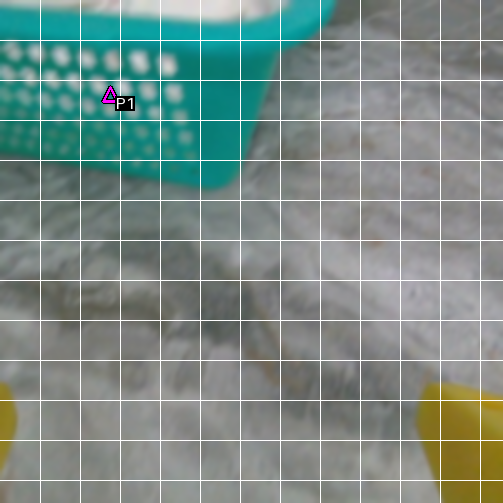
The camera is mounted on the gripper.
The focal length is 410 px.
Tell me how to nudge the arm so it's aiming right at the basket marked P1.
Left by 42 mm; up by 58 mm

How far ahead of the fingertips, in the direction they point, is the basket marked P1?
Around 107 mm

